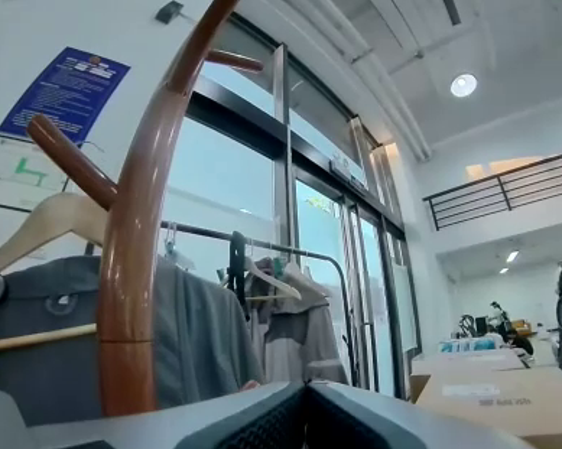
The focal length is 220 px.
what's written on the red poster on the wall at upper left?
That poster is blue, not red, and its text is too small to read here.

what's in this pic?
A low-angle indoor view of clothes on hangers by tall glass windows and doors, with a brown wooden stand up close, cardboard boxes on the right and a railed upper level behind.

Work out how far point (228, 179) is from the camera's viewpoint. I need it in feet. Leave out the unit.
5

Figure out the depth difference between point (400, 279) and the closer rack at (127, 272)
I need it in feet. Leave out the unit.
9

i need the depth for point (379, 225)
I need it in feet. Leave out the unit.
9

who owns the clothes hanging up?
Can't tell from the photo who owns them.

